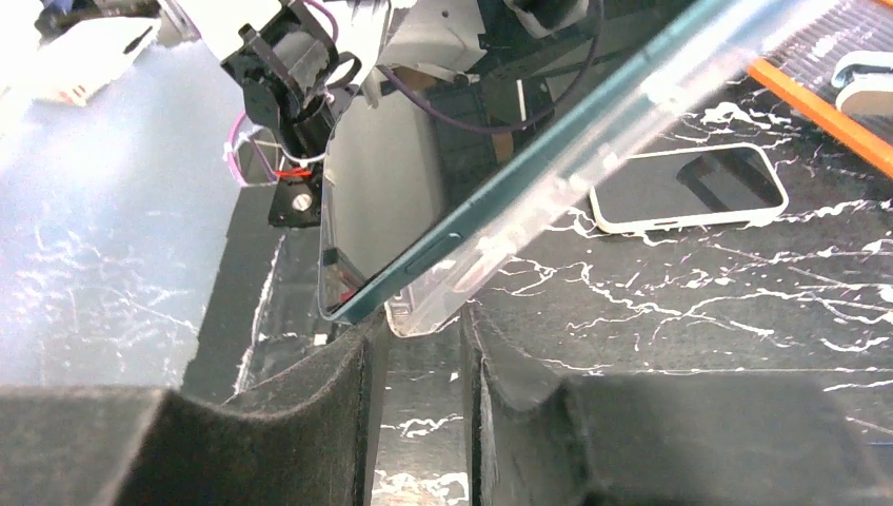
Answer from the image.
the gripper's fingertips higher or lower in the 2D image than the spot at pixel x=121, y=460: Higher
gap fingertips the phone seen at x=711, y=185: 34.5 cm
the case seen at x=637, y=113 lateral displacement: Right 3.1 cm
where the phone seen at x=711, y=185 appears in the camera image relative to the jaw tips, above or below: Above
